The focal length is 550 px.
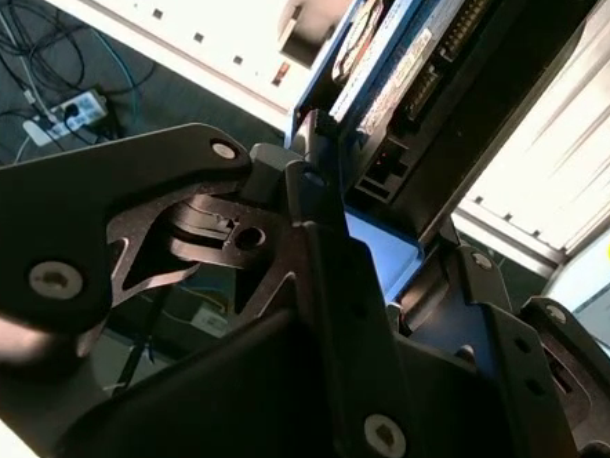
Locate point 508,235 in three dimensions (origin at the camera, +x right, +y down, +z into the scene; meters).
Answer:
(0.221, 0.007, 0.582)

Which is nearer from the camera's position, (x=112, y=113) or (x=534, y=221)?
(x=534, y=221)

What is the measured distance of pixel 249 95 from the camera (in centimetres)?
51.6

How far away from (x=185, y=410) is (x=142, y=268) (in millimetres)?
50

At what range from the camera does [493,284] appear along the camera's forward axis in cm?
12.0

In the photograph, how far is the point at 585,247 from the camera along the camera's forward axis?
553mm

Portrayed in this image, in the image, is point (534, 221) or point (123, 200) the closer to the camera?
point (123, 200)

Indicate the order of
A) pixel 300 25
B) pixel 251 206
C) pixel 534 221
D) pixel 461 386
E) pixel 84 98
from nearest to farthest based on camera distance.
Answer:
pixel 461 386, pixel 251 206, pixel 300 25, pixel 534 221, pixel 84 98

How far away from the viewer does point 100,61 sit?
1.374m

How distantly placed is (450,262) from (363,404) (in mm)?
64

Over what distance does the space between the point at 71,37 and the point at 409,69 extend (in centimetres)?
142.7

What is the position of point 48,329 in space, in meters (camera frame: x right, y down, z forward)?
(-0.030, 0.012, 0.066)

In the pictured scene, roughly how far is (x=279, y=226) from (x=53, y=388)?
0.187 ft

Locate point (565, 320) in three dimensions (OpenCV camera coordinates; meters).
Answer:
(0.058, 0.020, 0.118)

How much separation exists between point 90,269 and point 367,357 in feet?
0.131

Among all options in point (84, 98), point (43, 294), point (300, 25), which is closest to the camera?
point (43, 294)

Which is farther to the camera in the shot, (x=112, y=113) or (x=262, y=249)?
(x=112, y=113)

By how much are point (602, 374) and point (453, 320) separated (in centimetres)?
3.0

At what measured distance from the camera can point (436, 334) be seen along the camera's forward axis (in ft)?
0.390

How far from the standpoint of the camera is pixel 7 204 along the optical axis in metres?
0.077

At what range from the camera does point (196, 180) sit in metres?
0.101

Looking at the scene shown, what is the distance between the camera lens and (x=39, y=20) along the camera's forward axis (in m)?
1.327

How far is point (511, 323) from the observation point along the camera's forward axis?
4.06 inches
